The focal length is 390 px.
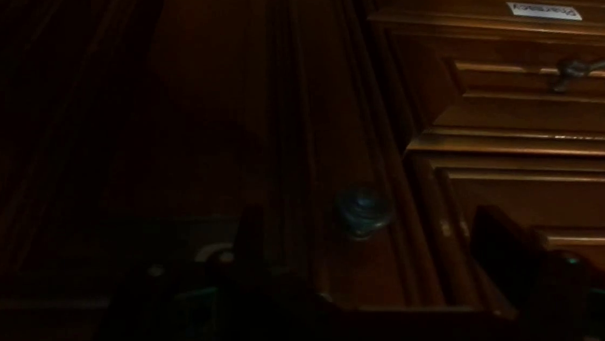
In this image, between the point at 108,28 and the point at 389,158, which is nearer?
the point at 389,158

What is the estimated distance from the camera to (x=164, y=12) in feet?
1.106

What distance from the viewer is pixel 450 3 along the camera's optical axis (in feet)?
1.303

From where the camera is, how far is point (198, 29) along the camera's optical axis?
1.064ft

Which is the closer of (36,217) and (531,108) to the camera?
(36,217)

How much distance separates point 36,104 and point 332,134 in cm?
18.8

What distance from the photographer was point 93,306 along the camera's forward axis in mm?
161

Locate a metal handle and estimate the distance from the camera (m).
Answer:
[585, 69], 0.309 m

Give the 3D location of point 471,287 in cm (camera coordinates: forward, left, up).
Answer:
(19.4, -8.2, -5.7)

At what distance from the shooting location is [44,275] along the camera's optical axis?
17.0 centimetres

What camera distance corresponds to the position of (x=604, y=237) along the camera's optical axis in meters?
0.222

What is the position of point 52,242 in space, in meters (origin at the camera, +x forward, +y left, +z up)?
(0.183, 0.119, -0.034)

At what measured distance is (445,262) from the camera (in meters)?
0.203

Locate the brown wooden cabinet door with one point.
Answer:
(335, 118)

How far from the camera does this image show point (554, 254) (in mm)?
122

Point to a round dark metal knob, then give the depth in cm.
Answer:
(364, 213), 18.3 cm

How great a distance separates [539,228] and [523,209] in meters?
0.013

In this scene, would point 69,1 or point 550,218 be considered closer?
point 550,218

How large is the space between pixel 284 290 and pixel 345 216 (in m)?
0.096

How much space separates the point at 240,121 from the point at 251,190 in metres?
0.058
